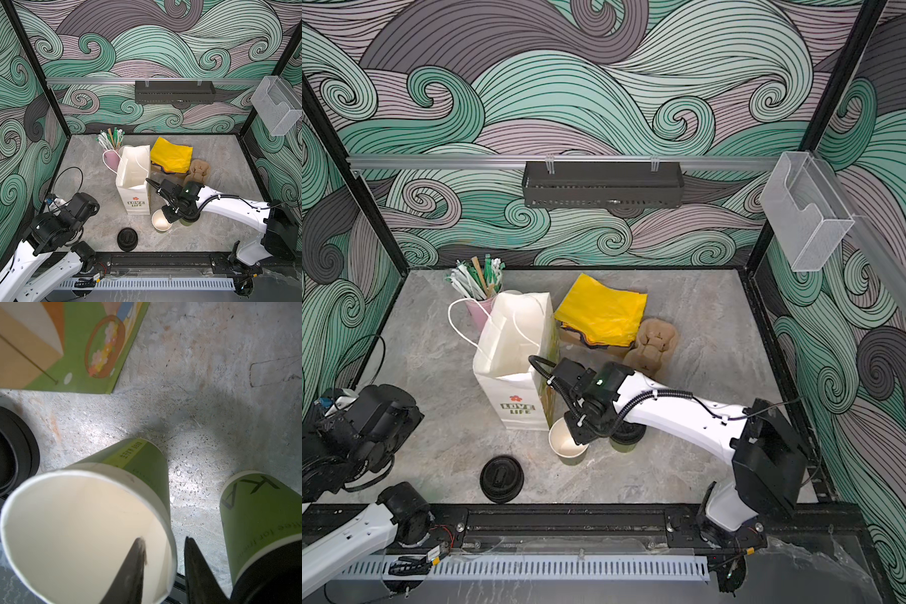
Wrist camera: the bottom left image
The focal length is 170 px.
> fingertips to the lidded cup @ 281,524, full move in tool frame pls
7cm to the right, 1cm up, 1cm forward
